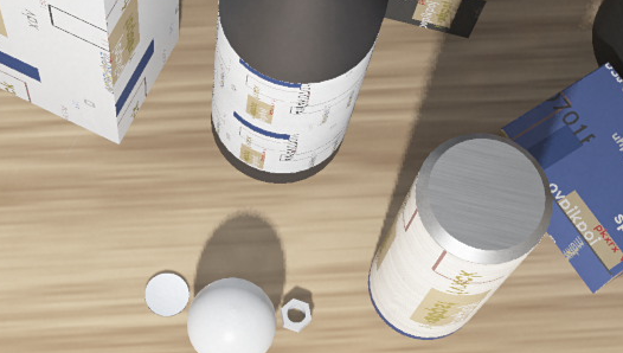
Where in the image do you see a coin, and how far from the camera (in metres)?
(166, 295), 0.591 metres

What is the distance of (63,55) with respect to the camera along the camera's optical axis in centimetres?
54.6

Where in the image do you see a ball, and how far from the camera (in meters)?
[231,322], 0.551 meters

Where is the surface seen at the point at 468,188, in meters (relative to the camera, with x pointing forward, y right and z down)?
(0.482, 0.059, 0.005)

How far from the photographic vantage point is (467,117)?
25.22 inches

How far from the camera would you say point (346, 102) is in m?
0.55

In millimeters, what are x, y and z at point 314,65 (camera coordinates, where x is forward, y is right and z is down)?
(494, 1, -43)

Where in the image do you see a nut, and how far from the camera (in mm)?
(300, 307), 594 mm

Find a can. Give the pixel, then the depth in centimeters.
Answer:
(458,235), 47.5 centimeters

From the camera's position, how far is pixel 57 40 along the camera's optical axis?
534mm

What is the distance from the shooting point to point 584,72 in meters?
0.66

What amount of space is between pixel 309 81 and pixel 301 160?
0.09 m

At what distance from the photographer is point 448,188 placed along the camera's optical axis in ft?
1.58

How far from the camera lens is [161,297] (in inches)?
23.24

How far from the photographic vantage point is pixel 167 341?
0.58 m
